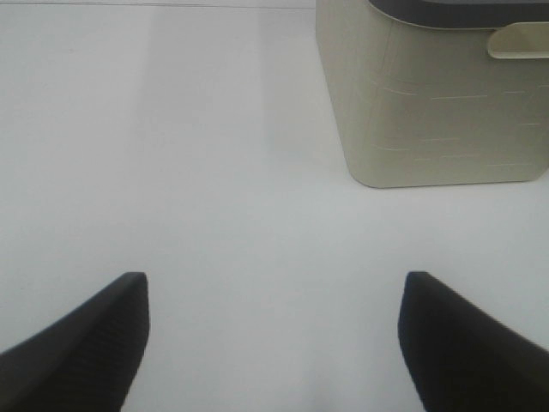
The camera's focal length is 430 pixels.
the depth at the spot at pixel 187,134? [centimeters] 48.8 centimeters.
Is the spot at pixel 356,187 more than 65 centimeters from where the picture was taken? No.
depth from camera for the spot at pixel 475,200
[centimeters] 44.8 centimeters.
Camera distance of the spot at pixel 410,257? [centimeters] 40.2 centimeters.
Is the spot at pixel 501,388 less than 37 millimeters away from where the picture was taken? No.
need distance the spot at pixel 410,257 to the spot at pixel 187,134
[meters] 0.273 meters.
